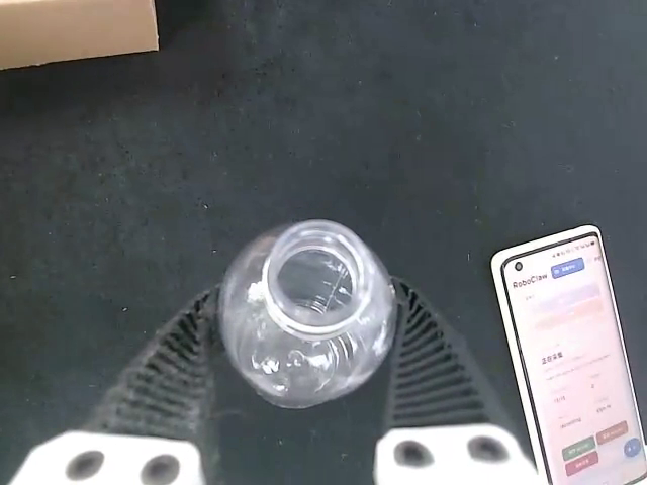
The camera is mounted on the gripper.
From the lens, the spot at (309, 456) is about 23.3 cm away.
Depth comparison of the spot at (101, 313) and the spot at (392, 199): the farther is the spot at (392, 199).
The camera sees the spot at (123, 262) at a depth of 21.5 cm.
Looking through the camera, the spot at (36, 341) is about 20.6 cm away.
